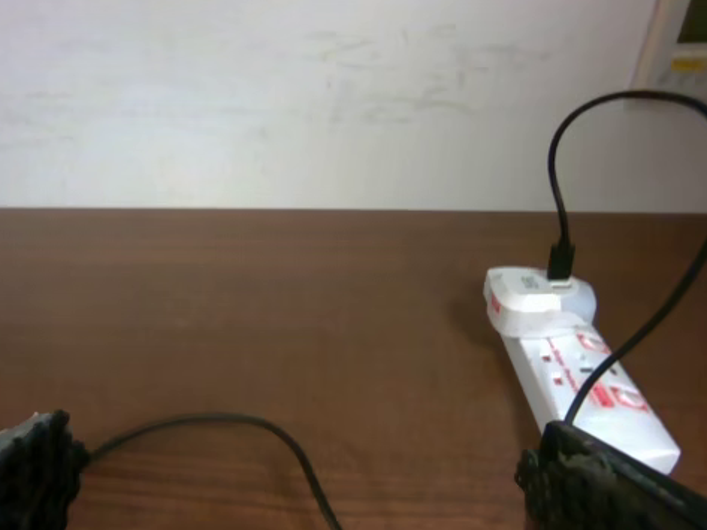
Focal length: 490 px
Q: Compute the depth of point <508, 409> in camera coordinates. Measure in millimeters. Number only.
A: 335
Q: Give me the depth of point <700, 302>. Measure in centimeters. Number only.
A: 45.8
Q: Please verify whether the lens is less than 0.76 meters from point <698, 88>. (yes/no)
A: Yes.
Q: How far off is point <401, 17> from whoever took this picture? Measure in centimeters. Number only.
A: 51.7
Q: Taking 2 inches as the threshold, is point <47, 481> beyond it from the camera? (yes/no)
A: Yes.
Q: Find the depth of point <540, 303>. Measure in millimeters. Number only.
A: 351
